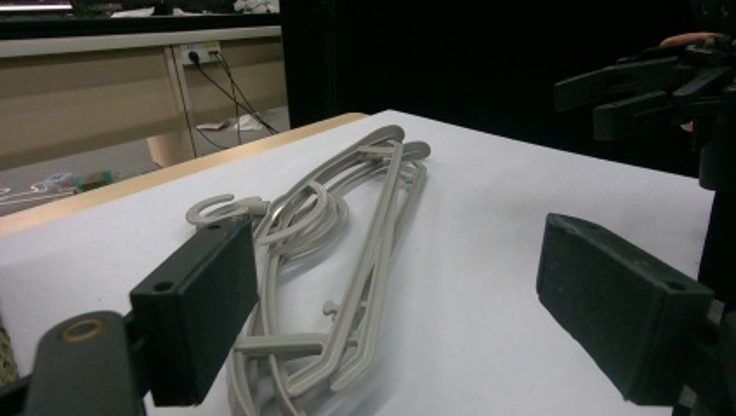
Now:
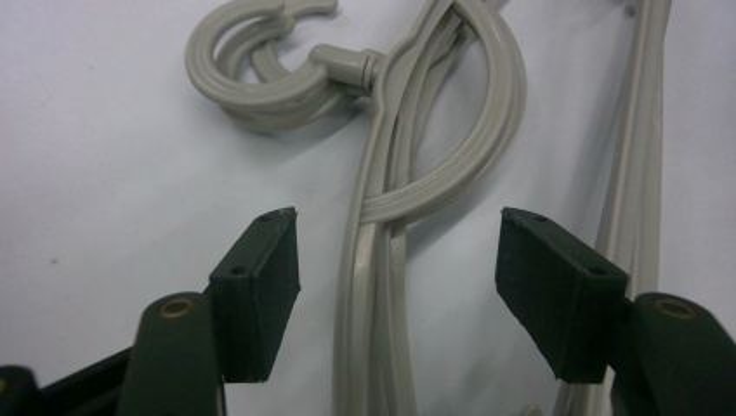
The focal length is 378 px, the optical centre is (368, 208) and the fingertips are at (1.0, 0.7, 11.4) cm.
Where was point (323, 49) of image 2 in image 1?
[247, 200]
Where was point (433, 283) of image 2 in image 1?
[299, 289]
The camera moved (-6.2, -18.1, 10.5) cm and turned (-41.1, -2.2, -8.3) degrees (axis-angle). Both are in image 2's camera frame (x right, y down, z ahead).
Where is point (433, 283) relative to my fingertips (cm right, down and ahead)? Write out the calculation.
Match in image 1: (299, 289)
Lens distortion: small
With the camera's turn undone = (299, 289) rotated by (41.1, 2.2, 8.3) degrees = (317, -12)
Disparity in y = -12 - 283 = -295 px
Pixels from centre = -12 - 208 = -220 px
Depth = (focal length * move down - pixels from centre * move ahead) / disparity = (378 * (-18.1) - (-220) * 10.5) / (-295) = (-6841.8 - (-2310)) / (-295) = -4531.8 / (-295) = 15.4 cm
Right of the camera = (x - centre x) * depth / focal length = (433 - 368) * 15.4 / 378 = 2.6 cm
Down from the camera = (y - centre y) * depth / focal length = (283 - 208) * 15.4 / 378 = 3.1 cm
Offset = (right, down, depth) - fingertips = (2.6, 3.1, 15.4) - (1.0, 0.7, 11.4) = (1.6, 2.4, 4.0) cm
Would closing now pinch that exact spot? no
